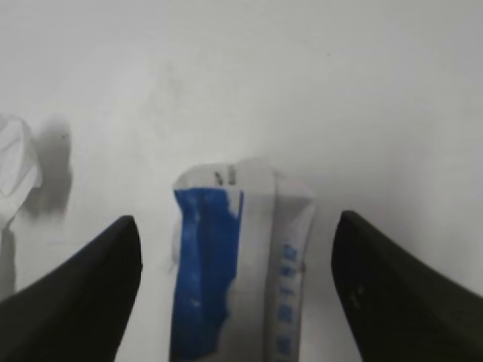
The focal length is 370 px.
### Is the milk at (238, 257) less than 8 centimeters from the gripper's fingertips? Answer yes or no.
yes

